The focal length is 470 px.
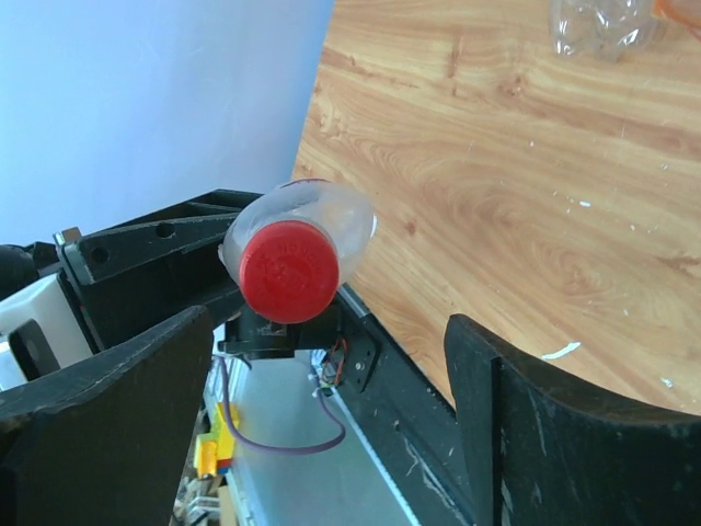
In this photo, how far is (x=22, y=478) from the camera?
6.3 cm

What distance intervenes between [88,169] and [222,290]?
546mm

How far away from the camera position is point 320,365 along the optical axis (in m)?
0.64

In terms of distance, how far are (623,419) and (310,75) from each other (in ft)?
2.49

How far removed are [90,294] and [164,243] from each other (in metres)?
0.04

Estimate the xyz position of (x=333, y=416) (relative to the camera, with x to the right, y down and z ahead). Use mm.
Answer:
(-22, 199, 610)

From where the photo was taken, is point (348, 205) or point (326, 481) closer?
point (348, 205)

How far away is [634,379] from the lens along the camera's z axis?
29.4 cm

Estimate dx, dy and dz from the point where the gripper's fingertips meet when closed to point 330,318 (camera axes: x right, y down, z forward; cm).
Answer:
(-1.8, 5.2, 43.7)

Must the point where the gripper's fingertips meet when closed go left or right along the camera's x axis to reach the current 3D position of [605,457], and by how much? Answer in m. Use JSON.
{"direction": "right", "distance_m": 0.037}

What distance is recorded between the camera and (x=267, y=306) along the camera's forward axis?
145 mm

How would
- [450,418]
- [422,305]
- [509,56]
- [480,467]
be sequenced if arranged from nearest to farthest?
[480,467]
[509,56]
[450,418]
[422,305]

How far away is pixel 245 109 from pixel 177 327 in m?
0.67

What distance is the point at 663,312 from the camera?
28.2cm

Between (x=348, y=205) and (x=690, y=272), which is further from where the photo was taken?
(x=690, y=272)

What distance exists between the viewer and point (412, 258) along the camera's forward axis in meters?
0.49

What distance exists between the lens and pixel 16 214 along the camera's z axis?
66.4cm

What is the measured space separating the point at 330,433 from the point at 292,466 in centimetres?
14.2

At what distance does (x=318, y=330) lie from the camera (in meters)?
0.58

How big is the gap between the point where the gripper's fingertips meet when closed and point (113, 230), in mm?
134

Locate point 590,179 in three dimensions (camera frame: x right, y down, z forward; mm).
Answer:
(167, -58, 327)

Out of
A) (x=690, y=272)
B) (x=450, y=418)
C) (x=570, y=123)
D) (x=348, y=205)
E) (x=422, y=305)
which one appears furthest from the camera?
(x=422, y=305)

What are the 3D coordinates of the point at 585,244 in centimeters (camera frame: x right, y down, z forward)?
(16.4, -1.3, 32.8)

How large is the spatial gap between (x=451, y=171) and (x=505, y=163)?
0.07 m

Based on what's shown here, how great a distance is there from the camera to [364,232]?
0.737 ft

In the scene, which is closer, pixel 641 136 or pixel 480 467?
pixel 480 467

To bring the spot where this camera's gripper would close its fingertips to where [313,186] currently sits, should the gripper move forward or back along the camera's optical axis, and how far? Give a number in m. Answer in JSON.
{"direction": "forward", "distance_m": 0.076}
